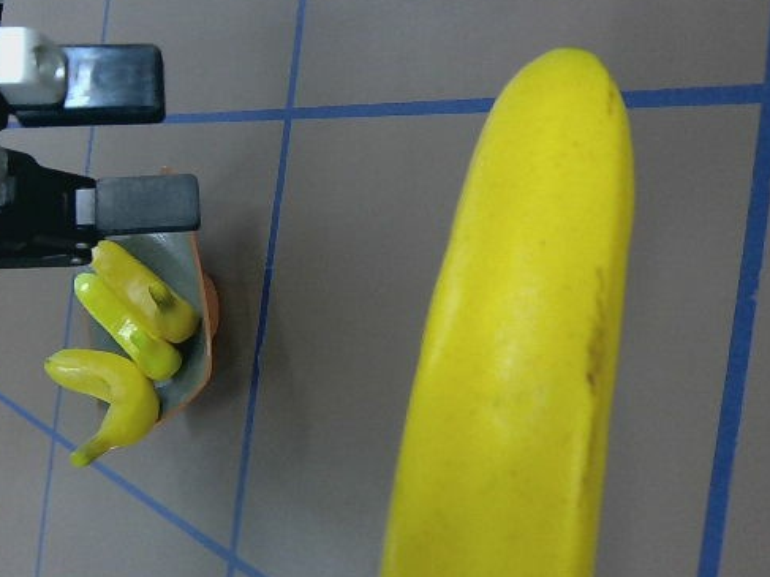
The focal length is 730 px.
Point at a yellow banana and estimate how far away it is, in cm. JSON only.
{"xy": [517, 383], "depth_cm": 13.6}
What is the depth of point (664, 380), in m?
0.397
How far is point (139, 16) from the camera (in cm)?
85.8
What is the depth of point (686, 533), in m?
0.383
